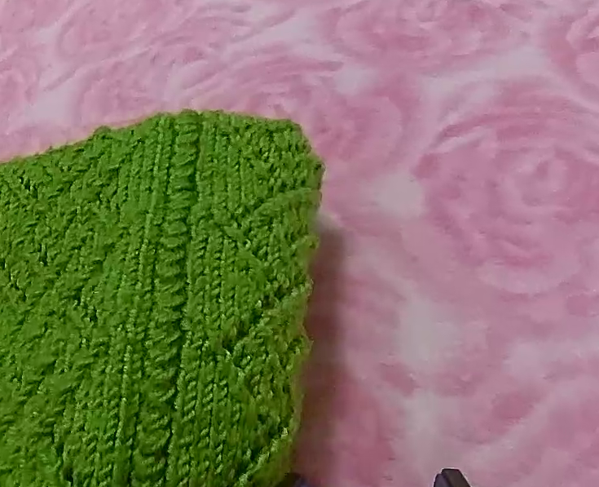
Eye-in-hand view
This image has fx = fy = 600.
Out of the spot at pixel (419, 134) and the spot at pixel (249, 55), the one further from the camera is the spot at pixel (249, 55).
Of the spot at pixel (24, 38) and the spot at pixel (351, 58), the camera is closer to the spot at pixel (351, 58).
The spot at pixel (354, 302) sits 198 mm from the camera.
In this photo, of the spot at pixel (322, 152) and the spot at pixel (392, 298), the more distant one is the spot at pixel (322, 152).
